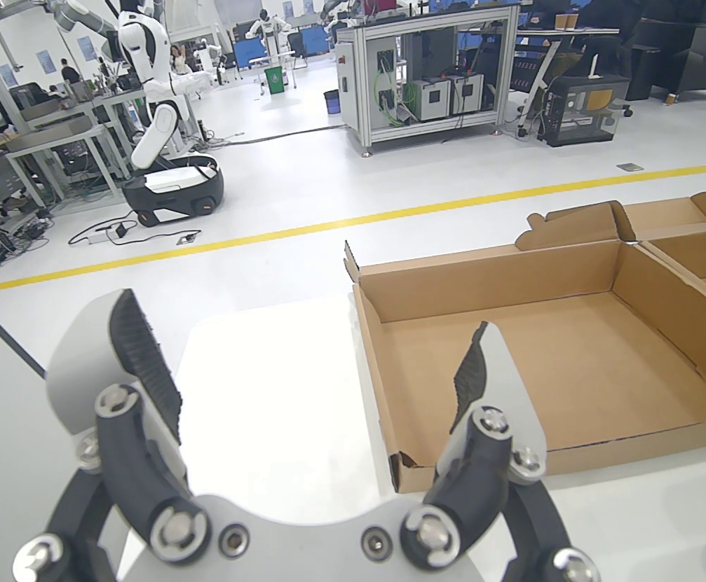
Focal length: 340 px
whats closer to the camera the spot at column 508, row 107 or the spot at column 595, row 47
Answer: spot at column 595, row 47
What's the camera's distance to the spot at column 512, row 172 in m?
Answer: 2.41
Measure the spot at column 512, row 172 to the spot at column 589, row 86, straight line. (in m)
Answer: 0.94
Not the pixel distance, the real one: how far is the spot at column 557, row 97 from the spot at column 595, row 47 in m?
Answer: 0.52
